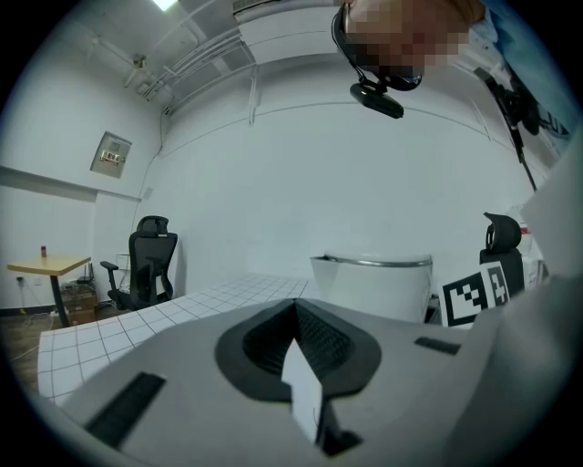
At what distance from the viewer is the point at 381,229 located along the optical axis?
0.76m

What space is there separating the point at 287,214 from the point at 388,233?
654mm

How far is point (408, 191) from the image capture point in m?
0.72

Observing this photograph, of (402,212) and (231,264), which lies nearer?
(402,212)

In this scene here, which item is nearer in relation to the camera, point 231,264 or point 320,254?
point 320,254

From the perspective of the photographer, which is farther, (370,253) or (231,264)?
(231,264)

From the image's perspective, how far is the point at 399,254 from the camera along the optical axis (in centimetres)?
72.4

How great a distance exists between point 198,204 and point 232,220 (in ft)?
1.45

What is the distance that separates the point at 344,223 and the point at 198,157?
151.2 centimetres

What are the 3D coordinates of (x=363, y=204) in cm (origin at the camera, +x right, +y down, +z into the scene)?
(44.0, -17.5, 79.1)

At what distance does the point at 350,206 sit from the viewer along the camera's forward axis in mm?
811

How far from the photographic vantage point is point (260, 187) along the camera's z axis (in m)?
0.95

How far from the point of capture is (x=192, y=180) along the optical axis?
3.716ft

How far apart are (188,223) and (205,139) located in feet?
2.98

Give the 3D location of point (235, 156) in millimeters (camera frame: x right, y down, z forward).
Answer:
(-486, -647, 1026)

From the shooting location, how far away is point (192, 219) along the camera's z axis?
1.10 m

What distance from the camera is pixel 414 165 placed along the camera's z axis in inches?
27.94
